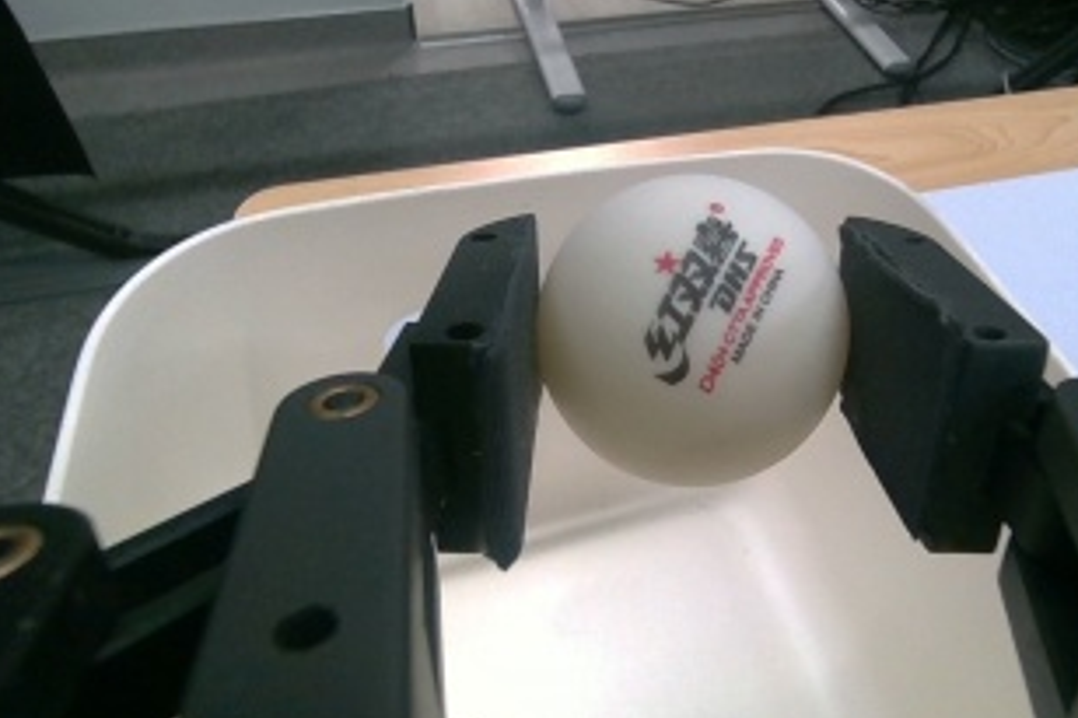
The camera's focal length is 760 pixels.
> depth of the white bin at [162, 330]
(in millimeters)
155
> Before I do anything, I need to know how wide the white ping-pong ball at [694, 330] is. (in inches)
1.7
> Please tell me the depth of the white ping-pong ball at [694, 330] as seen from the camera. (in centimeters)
10.0
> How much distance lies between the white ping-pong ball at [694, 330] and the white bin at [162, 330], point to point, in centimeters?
11.9
